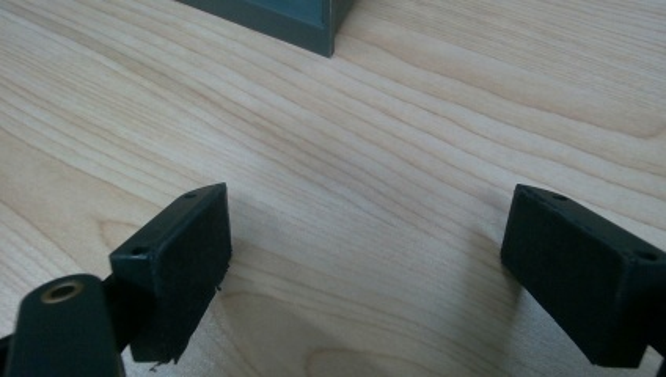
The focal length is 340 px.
Which is the more distant of the spot at pixel (407,300) and the spot at pixel (157,270)?

The spot at pixel (407,300).

Does the spot at pixel (107,38) lie farther from the camera than the spot at pixel (24,253)? True or false?

True.

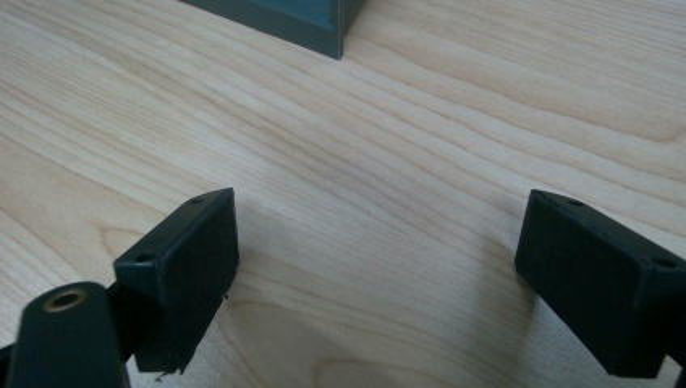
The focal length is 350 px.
Does the spot at pixel (156,36) lie farther from the camera than the spot at pixel (636,249)? True or false?

True.

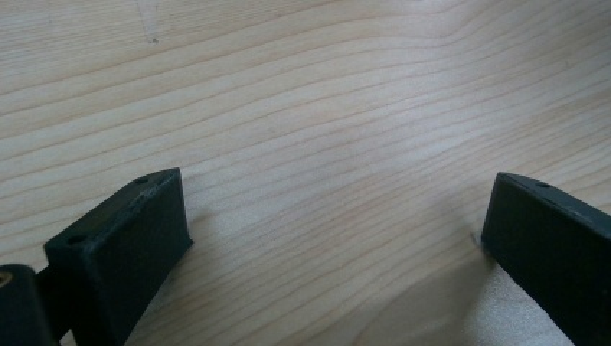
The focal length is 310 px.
Does the spot at pixel (525,264) lie farther from the camera than the spot at pixel (287,273)? True or false?

False.

